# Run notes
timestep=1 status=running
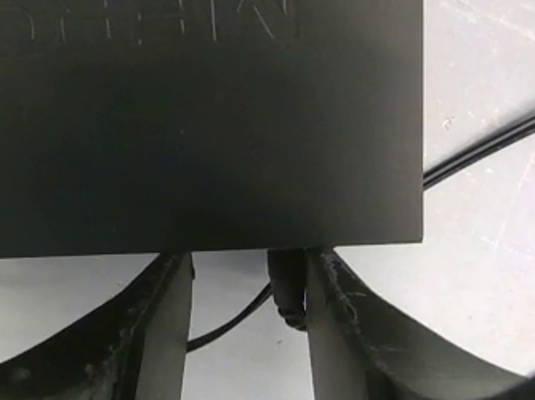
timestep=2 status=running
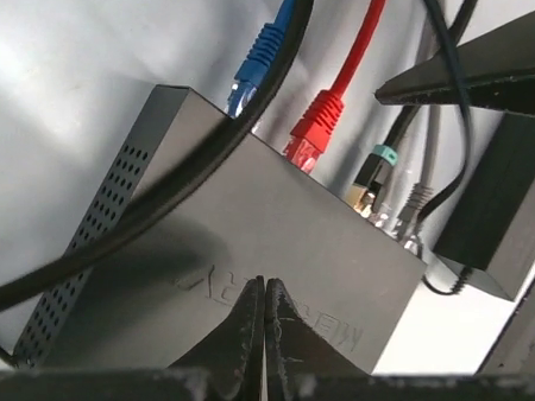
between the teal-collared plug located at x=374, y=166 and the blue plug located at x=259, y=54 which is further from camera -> It would be the teal-collared plug.
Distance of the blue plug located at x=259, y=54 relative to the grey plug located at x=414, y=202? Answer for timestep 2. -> The distance is about 4.7 inches.
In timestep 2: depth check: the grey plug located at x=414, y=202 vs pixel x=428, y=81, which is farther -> The grey plug located at x=414, y=202.
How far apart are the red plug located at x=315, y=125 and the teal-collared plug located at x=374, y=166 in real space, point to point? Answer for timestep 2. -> It comes to 1.8 inches.
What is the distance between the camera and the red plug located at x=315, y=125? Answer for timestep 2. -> Estimated at 7.2 inches.
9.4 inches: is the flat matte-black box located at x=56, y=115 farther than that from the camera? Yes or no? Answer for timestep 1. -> no
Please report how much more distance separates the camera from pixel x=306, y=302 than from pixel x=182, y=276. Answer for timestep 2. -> About 1.5 inches further away.
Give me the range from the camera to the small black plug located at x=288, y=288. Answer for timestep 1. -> 5.8 inches, roughly.
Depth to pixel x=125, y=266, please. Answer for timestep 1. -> I'd say 6.6 inches.
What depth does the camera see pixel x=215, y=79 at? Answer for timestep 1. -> Estimated at 4.9 inches.
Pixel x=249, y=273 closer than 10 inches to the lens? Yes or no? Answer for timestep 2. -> yes
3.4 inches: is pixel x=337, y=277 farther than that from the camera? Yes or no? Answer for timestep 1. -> yes
